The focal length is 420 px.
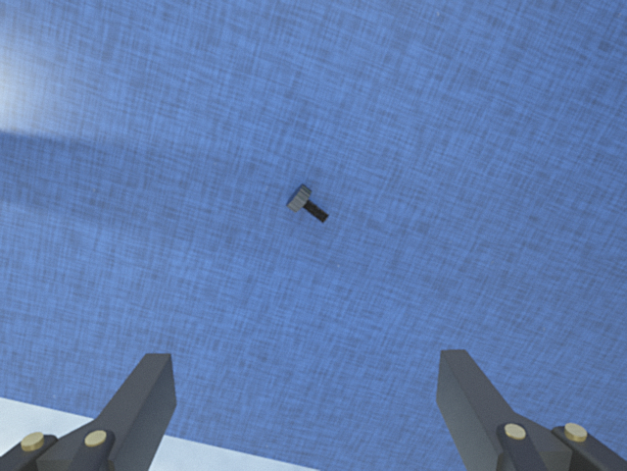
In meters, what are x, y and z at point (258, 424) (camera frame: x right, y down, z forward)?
(-0.059, 0.201, 0.447)

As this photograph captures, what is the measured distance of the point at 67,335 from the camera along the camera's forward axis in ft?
1.32

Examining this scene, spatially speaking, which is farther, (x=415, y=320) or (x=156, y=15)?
(x=415, y=320)

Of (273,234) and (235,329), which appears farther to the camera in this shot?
(235,329)

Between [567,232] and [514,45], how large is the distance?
177 millimetres

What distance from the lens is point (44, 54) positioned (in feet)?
1.06

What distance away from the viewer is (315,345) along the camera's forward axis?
41.9 centimetres

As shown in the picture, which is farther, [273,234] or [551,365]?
[551,365]

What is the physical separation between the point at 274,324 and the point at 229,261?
0.08m

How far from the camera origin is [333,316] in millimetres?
409

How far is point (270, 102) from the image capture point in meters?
0.34

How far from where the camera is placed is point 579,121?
0.36 m

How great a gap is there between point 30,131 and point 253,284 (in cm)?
22.3

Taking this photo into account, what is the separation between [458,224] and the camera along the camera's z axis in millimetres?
385

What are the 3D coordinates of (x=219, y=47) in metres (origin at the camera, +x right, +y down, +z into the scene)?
(-0.073, -0.147, 0.328)

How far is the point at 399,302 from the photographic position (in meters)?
0.41

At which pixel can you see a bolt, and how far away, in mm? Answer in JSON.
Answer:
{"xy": [308, 205], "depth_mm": 357}

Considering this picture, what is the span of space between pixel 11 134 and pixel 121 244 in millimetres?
122
